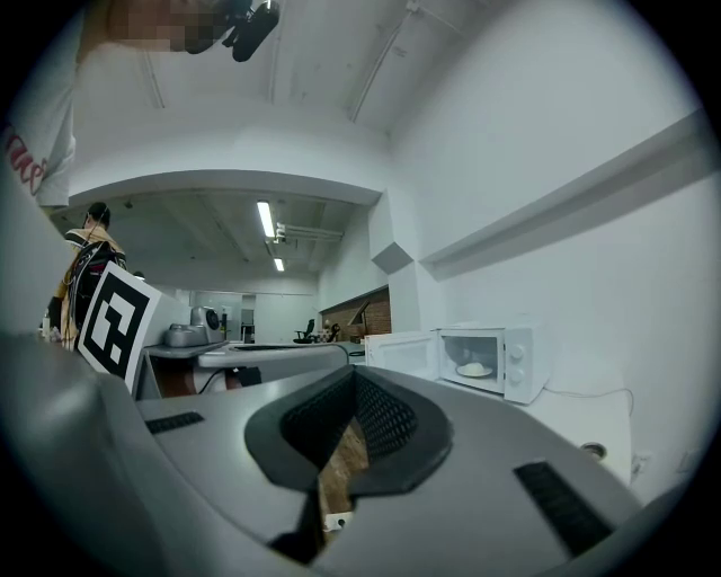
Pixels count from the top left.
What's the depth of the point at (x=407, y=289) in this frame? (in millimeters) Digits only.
1274
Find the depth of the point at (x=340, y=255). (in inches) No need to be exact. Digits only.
139
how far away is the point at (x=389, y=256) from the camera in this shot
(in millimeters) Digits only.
1346
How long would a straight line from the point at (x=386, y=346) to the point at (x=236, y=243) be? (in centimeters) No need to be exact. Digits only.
556
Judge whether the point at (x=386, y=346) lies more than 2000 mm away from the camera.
no
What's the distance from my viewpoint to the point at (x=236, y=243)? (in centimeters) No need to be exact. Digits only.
445
